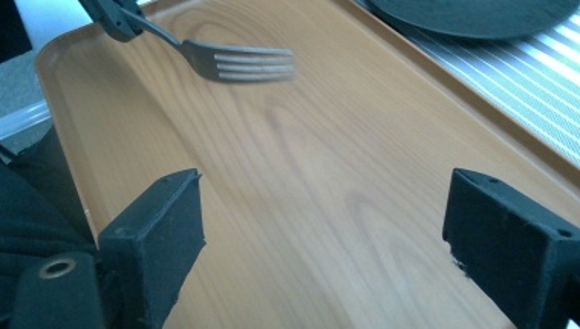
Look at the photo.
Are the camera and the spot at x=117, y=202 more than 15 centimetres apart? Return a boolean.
True
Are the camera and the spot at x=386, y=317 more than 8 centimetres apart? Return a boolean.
True
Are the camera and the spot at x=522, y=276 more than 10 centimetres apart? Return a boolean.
False
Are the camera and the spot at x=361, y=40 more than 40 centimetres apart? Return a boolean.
False
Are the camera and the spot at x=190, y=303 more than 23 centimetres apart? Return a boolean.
False
